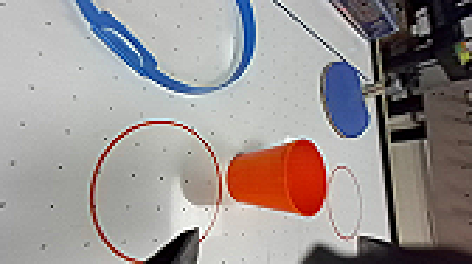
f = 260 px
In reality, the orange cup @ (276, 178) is 5.4cm wide.
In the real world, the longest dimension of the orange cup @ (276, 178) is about 9.6cm.
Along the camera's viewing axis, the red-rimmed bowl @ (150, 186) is 21.7cm out.
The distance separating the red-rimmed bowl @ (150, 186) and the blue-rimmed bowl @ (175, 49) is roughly 13.7cm.
